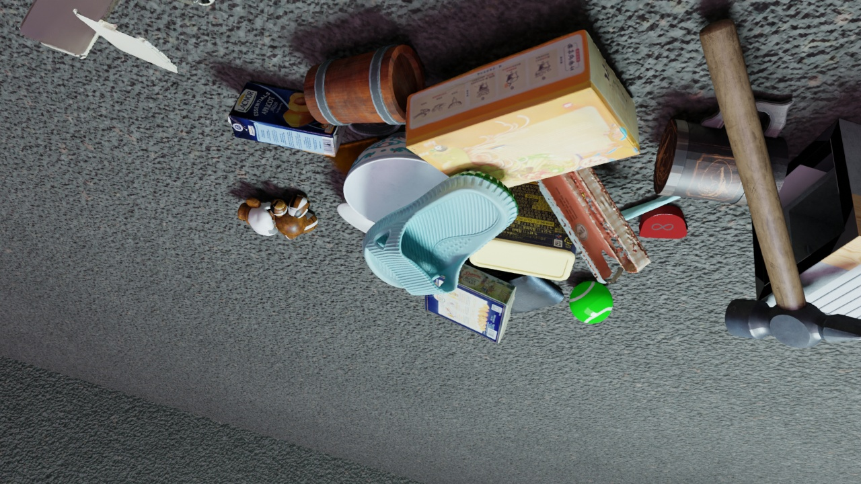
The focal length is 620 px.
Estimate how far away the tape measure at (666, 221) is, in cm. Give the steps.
Opposite edges: (638, 225), (687, 225)
True size: about 6.1 cm
Size in pixels = 687 - 638 = 49 px
Depth = focal length * true size / size in pixels = 620 * 6.1 / 49 = 77.2 cm
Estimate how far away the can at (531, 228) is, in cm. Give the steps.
Opposite edges: (469, 258), (575, 258)
True size: about 13.6 cm
Size in pixels = 575 - 469 = 106 px
Depth = focal length * true size / size in pixels = 620 * 13.6 / 106 = 79.5 cm
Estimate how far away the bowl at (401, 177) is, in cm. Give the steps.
Opposite edges: (348, 205), (419, 156)
True size: about 10.4 cm
Size in pixels = sqrt((419 - 348)^2 + (205 - 156)^2) = 86 px
Depth = focal length * true size / size in pixels = 620 * 10.4 / 86 = 75.0 cm
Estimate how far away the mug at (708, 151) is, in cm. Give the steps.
Opposite edges: (656, 155), (789, 154)
True size: about 13.6 cm
Size in pixels = sqrt((789 - 656)^2 + (155 - 154)^2) = 133 px
Depth = focal length * true size / size in pixels = 620 * 13.6 / 133 = 63.4 cm
